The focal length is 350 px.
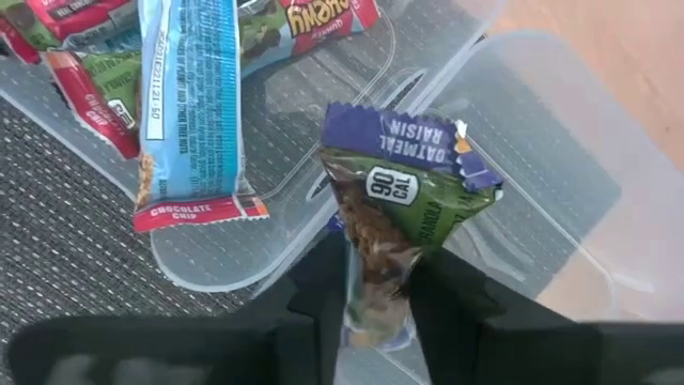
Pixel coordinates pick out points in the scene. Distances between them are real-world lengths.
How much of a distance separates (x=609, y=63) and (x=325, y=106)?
0.168 metres

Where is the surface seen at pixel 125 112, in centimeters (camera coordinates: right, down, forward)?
(-8.0, -3.0, 12.8)

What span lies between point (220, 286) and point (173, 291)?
0.077ft

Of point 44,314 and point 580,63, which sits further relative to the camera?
point 580,63

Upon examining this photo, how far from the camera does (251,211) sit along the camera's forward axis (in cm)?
12.4

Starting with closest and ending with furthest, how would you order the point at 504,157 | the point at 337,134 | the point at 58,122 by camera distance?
the point at 337,134, the point at 58,122, the point at 504,157

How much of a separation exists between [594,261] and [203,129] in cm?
23.0

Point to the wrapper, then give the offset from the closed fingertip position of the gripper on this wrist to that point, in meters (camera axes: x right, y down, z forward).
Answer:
(373, 231), offset (-0.003, -0.010, -0.029)

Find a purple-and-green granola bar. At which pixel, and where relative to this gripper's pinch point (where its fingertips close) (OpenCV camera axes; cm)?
(412, 160), offset (0.5, -2.5, -3.4)

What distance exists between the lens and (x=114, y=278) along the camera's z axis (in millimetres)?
173

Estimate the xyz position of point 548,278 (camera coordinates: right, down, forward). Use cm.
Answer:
(12.5, 5.1, 20.7)

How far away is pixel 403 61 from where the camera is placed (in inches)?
7.18

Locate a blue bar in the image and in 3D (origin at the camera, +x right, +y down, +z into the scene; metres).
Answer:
[188, 96], at (-0.050, -0.032, 0.115)

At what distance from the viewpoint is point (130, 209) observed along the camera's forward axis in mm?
171

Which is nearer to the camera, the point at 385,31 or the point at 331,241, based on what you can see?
the point at 331,241

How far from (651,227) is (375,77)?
19.5 cm

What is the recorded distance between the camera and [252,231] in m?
0.179

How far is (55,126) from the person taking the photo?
6.40 inches

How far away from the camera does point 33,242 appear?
16.7 cm

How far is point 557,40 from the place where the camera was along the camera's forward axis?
0.193m
